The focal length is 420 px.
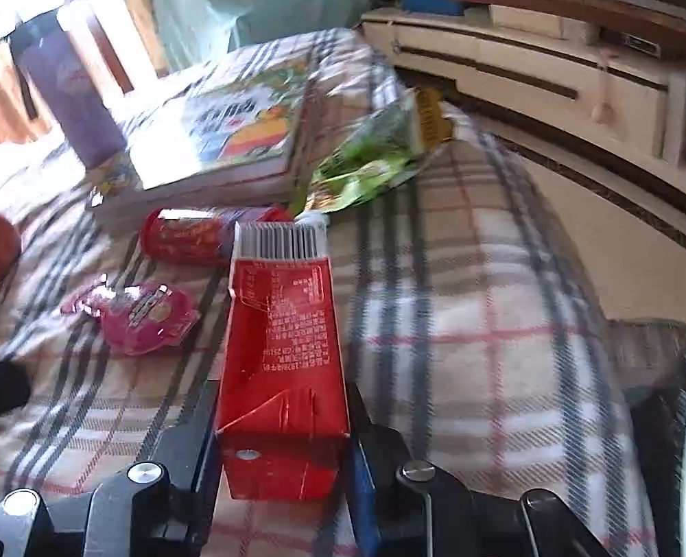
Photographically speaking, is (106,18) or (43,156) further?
(106,18)

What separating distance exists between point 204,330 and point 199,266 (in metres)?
0.049

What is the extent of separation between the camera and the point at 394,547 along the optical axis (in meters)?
0.066

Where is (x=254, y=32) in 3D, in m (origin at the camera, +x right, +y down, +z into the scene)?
(-0.293, -0.904, 1.336)

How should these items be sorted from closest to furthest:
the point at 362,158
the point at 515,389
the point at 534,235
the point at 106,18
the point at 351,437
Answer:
the point at 351,437, the point at 515,389, the point at 534,235, the point at 362,158, the point at 106,18

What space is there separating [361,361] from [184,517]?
0.097 metres

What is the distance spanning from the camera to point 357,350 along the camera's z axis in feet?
0.523

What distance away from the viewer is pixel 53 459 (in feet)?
0.477

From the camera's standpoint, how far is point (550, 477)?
0.357 feet

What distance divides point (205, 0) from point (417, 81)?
0.910m

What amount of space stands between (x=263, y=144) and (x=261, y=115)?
0.174ft

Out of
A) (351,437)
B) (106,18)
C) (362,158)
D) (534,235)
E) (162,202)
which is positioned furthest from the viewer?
(106,18)

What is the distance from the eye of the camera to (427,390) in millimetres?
142

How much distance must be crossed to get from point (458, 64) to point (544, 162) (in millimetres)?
416

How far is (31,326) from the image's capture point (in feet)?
0.721

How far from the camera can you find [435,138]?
0.231 metres

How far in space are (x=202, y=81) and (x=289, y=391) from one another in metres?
0.473

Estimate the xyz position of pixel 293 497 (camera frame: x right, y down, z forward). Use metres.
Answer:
(-0.012, 0.064, 0.110)

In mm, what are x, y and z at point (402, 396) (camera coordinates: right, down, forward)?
(21, 40, 142)

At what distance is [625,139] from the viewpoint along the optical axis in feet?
2.689

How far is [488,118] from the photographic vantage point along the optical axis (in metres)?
1.220

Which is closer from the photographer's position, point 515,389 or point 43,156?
point 515,389
